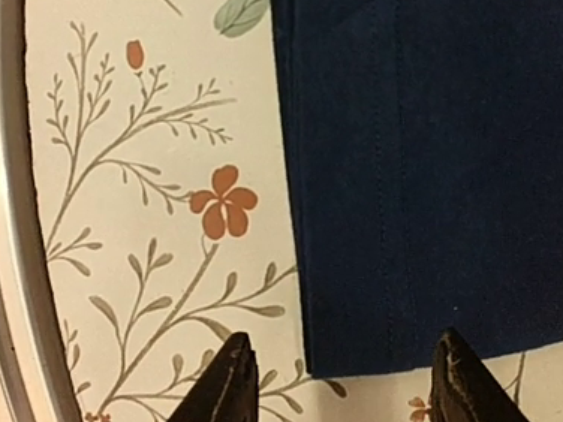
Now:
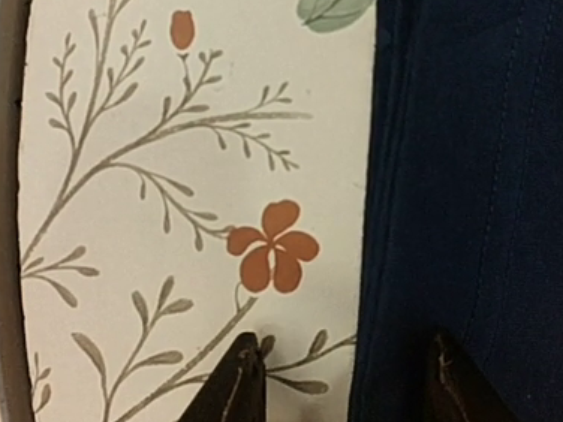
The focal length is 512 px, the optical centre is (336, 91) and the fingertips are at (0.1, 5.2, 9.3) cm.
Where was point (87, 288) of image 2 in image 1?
[95, 259]
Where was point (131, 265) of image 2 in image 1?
[124, 235]
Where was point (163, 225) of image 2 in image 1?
[143, 199]
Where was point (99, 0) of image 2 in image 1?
[73, 45]
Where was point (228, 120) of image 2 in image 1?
[176, 114]
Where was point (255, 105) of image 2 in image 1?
[194, 99]
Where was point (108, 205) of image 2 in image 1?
[102, 193]
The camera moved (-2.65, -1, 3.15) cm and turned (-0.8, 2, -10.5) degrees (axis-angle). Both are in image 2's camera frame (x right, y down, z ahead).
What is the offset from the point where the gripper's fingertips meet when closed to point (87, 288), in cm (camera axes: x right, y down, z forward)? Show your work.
Match in image 1: (95, 259)
Lens distortion: too large to triangulate
Depth by eye ≈ 9.4 cm
Right of the camera ≈ -5.3 cm
Down from the camera ≈ 4.2 cm
From the fingertips = (right, down, depth) - fingertips = (-5.3, 4.2, 9.4) - (0.1, 5.2, 9.3) = (-5.4, -1.0, 0.1) cm
Is that point where the fingertips would close? no
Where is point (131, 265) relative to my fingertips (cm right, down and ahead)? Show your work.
Match in image 1: (124, 235)
Lens distortion: large, but it has little effect on this depth
With the camera's turn undone = (124, 235) rotated by (0.8, -2, 10.5) degrees = (81, 186)
Shift in y = 186 - 265 = -79 px
Pixels from centre = 186 - 91 = 95 px
Depth = (focal length · move down - pixels from centre · move ahead) / shift = (512 · (-1) - 95 · 3.15) / (-79) = (-512 - 299.25) / (-79) = -811.25 / (-79) = 10.3 cm
Right of the camera ≈ -4.6 cm
Down from the camera ≈ 3.9 cm
From the fingertips = (right, down, depth) - fingertips = (-4.6, 3.9, 10.3) - (0.1, 5.2, 9.3) = (-4.7, -1.3, 1.0) cm
Is that point where the fingertips would close? maybe
